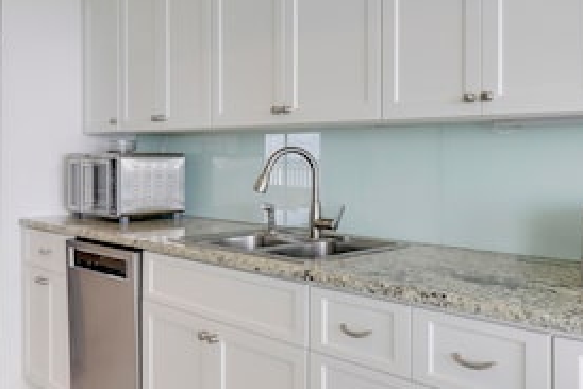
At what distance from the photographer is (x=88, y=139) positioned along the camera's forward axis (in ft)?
12.3

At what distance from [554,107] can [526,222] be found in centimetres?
52

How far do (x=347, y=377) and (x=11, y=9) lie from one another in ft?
8.83

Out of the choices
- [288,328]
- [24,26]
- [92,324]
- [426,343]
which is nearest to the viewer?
[426,343]

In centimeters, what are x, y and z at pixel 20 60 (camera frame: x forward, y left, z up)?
(346, 140, 70)

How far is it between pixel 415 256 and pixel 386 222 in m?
0.39

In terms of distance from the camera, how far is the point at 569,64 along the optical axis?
1.61 meters

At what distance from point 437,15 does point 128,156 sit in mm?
1790

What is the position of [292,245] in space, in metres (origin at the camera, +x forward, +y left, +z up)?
(2.55, -0.01, -0.19)

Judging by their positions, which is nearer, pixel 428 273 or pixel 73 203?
pixel 428 273

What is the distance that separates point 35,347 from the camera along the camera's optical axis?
343 centimetres

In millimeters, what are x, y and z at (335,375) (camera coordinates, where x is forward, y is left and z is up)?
(1829, -127, -499)

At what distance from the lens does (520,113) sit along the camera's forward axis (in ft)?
5.63

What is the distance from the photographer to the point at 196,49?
2.84m

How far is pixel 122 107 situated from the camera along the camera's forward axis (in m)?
3.36

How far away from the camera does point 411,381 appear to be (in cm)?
163

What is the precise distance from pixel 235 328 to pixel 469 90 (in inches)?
41.8

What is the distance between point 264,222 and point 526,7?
1.67 metres

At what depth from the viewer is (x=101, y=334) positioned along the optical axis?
2.86 metres

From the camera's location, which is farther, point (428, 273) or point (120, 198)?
point (120, 198)

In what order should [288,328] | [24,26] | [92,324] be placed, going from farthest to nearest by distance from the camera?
1. [24,26]
2. [92,324]
3. [288,328]

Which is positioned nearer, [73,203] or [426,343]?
[426,343]

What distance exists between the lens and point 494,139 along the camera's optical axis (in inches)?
83.5
